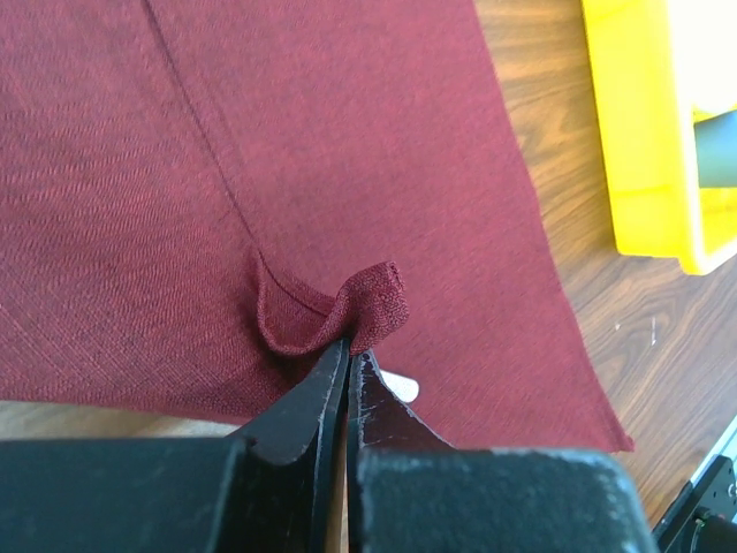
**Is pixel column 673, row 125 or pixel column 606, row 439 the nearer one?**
Pixel column 673, row 125.

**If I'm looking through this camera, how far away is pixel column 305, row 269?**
About 21 cm.

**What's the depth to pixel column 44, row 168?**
About 15 cm.

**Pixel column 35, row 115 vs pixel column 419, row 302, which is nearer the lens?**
Pixel column 35, row 115.

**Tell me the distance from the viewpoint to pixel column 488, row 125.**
About 27 cm.

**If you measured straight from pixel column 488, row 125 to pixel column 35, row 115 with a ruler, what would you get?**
About 22 cm.

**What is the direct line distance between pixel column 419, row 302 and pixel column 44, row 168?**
About 17 cm.

